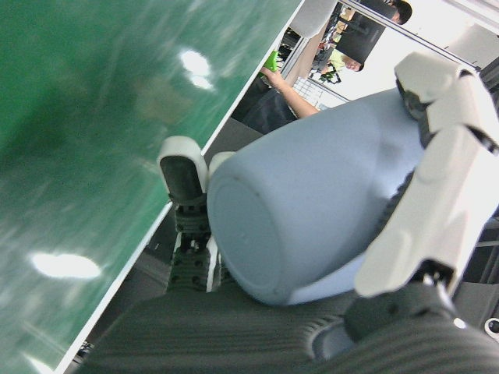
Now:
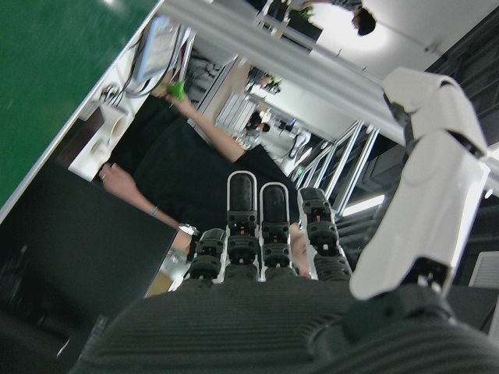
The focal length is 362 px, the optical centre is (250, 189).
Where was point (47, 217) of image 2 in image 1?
hidden
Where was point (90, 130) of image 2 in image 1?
hidden
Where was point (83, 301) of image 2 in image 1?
hidden
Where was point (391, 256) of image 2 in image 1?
on the gripper
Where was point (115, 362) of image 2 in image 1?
on the gripper
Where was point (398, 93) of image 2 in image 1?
moved
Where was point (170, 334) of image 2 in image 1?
on the gripper
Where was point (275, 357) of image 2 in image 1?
on the gripper
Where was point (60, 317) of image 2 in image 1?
hidden
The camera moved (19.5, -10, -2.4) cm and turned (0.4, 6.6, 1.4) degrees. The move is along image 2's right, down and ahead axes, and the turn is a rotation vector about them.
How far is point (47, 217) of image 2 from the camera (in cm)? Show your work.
Same point in image 1: hidden, so can't triangulate
Depth by eye ~ 66.4 cm
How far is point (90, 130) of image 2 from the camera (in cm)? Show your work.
Same point in image 1: hidden, so can't triangulate
Depth by eye ~ 81.5 cm
